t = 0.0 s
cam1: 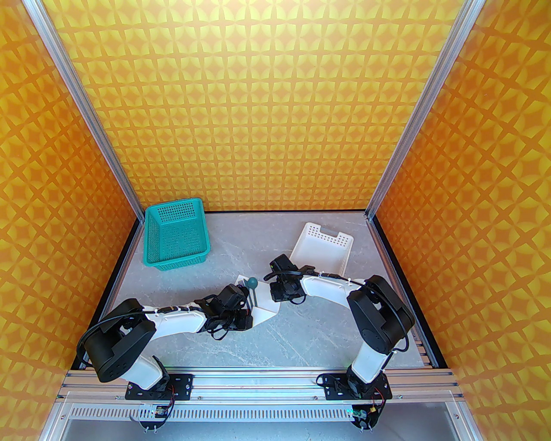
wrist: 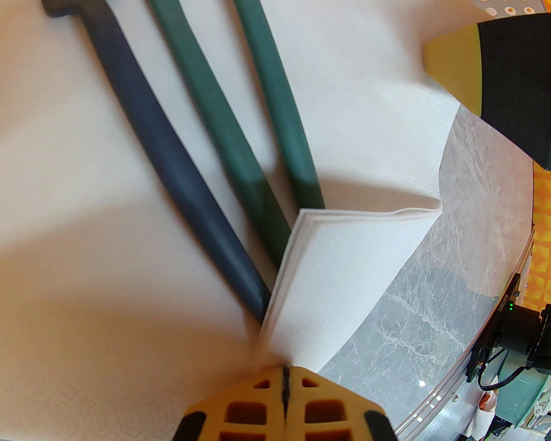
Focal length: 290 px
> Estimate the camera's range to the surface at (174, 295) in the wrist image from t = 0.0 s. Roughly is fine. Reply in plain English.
The surface at (174, 295) in the wrist image from t = 0.0 s sits 69 mm from the camera.
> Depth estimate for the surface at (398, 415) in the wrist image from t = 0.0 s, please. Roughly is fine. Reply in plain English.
Judging by eye, the surface at (398, 415) in the wrist image from t = 0.0 s is 162 mm from the camera.
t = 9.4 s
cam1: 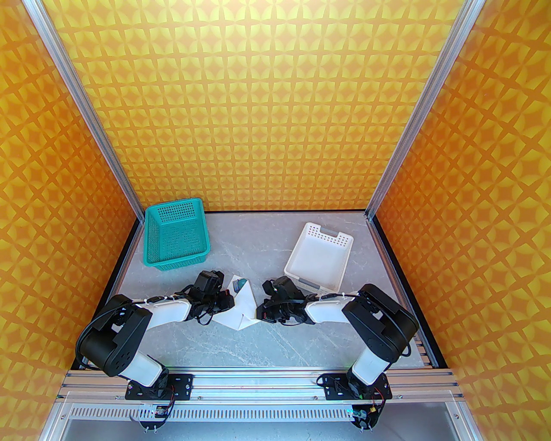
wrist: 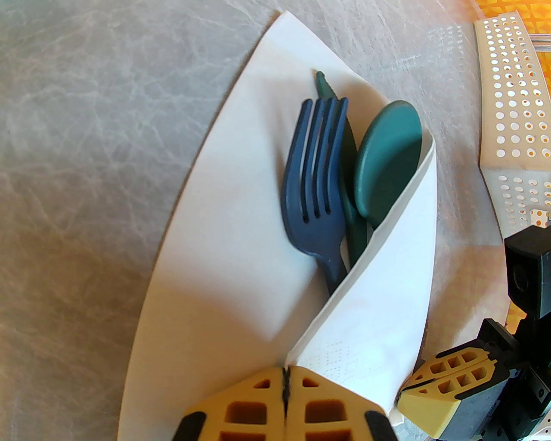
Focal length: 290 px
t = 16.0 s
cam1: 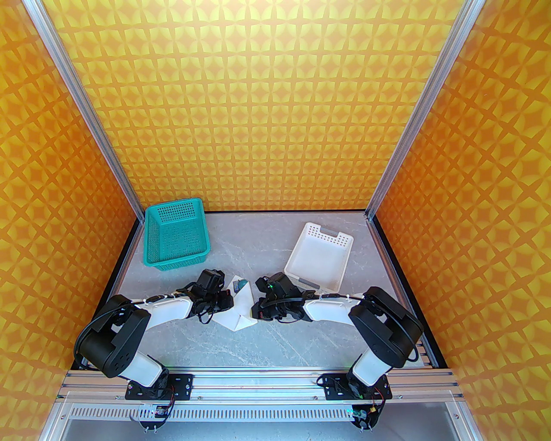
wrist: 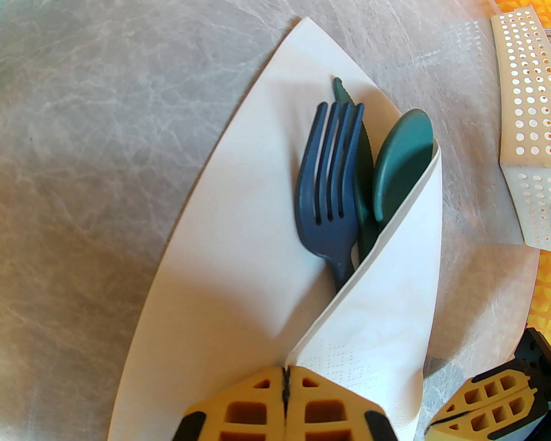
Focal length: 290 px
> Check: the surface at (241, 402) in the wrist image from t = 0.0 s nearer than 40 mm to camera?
No
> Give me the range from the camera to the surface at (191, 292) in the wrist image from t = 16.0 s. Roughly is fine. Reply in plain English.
From where the picture was taken, the surface at (191, 292) in the wrist image from t = 16.0 s is about 75 mm away.
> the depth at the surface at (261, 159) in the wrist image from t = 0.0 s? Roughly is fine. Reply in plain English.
Measured from the camera, the surface at (261, 159) in the wrist image from t = 0.0 s is 76 mm away.
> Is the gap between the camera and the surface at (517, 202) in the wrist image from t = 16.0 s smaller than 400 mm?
Yes
